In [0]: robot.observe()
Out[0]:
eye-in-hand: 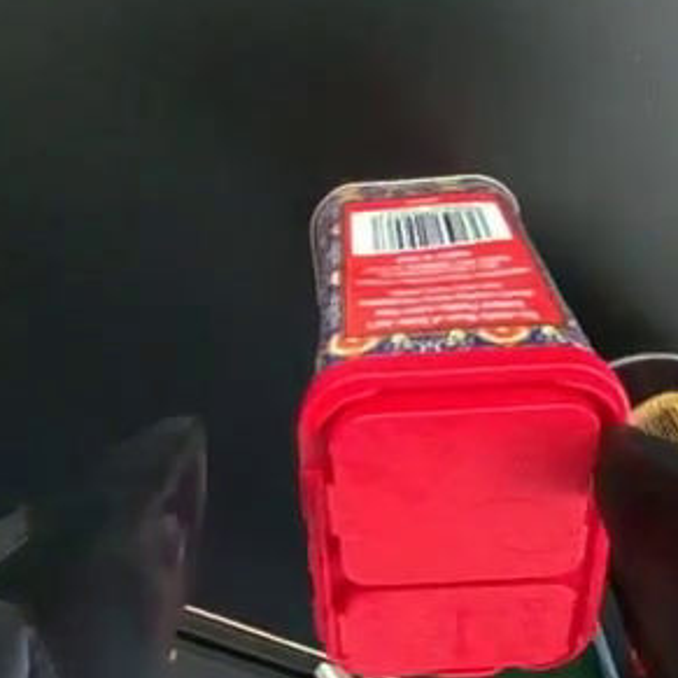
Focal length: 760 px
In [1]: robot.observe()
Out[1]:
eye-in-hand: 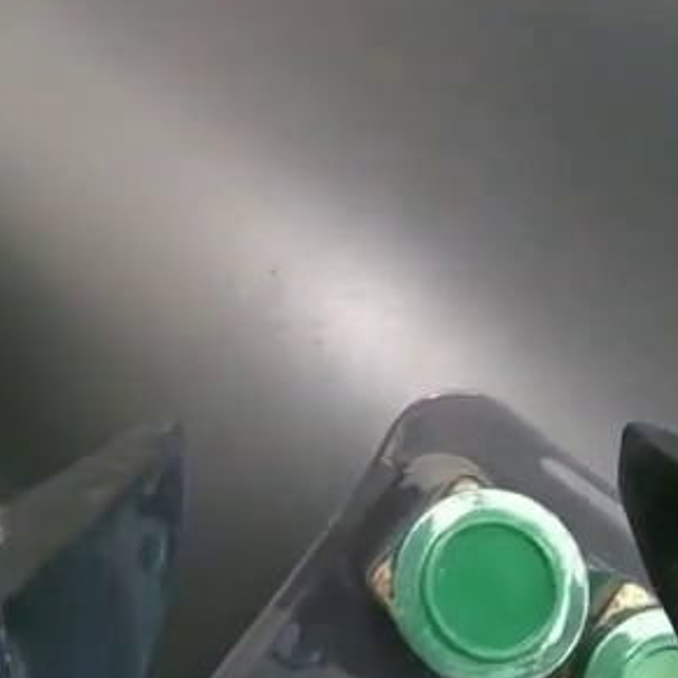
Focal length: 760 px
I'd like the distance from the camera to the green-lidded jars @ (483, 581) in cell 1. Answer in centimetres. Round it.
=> Approx. 17 cm.
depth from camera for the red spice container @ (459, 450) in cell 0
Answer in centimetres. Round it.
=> Approx. 10 cm.
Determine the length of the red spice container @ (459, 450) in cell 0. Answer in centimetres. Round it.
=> Approx. 10 cm.
